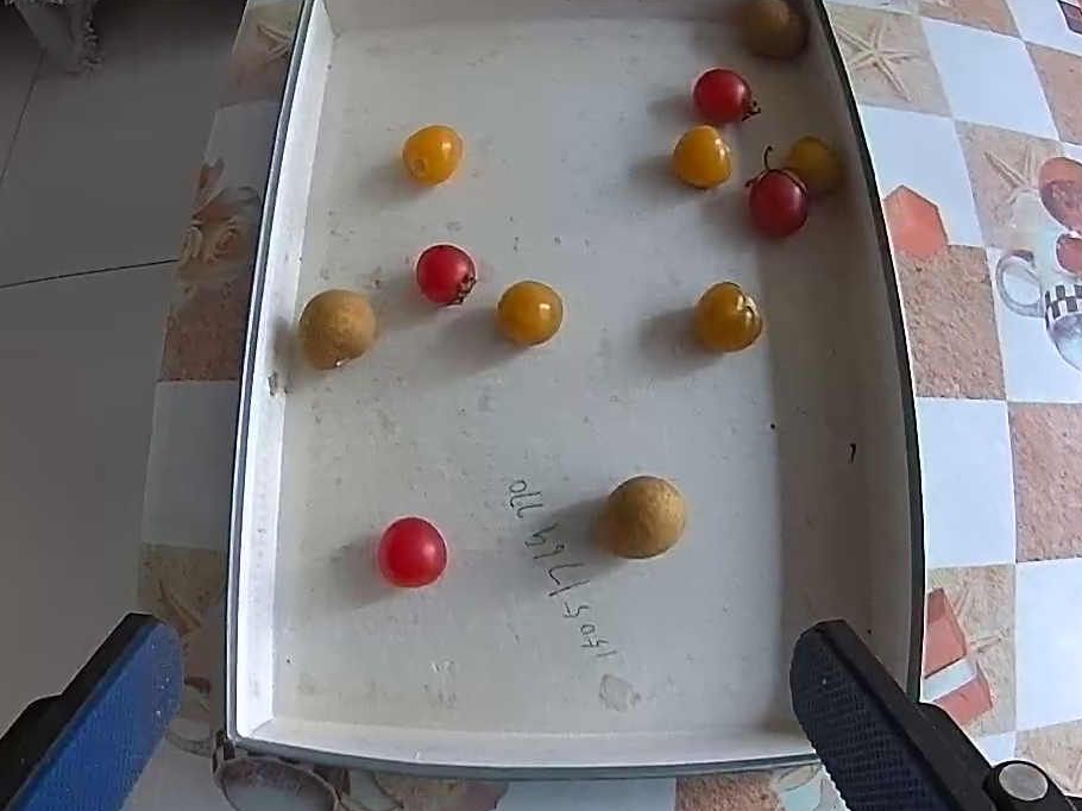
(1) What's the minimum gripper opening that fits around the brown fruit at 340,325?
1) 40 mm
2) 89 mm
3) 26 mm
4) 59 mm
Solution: 3
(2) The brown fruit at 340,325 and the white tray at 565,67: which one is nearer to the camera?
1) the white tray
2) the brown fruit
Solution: 2
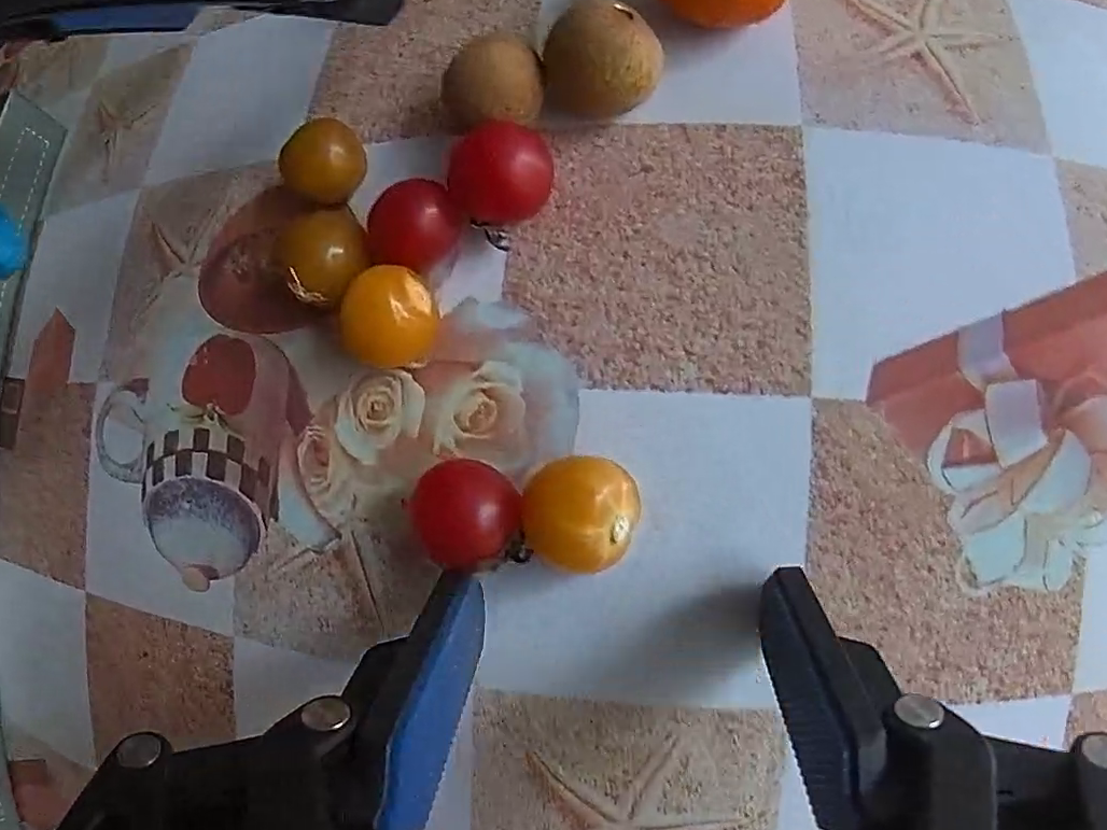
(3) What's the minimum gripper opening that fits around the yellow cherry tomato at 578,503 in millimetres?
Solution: 21 mm
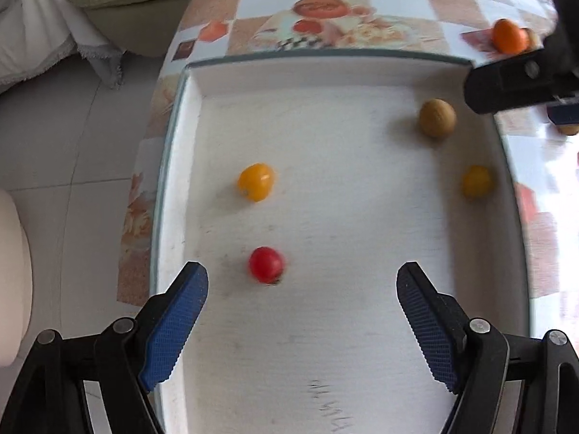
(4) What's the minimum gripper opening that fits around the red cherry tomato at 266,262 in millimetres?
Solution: 19 mm
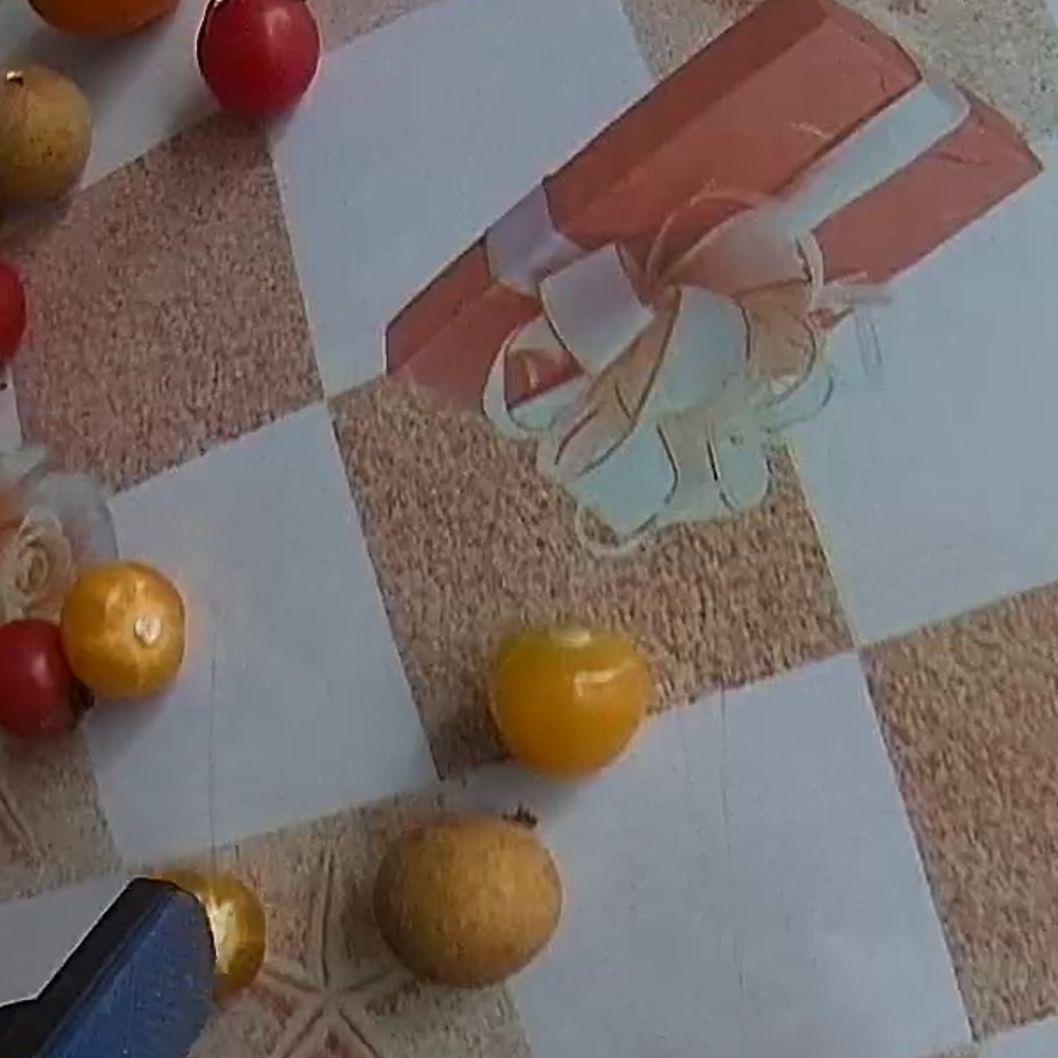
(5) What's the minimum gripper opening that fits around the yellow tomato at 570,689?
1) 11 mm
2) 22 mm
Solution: 2
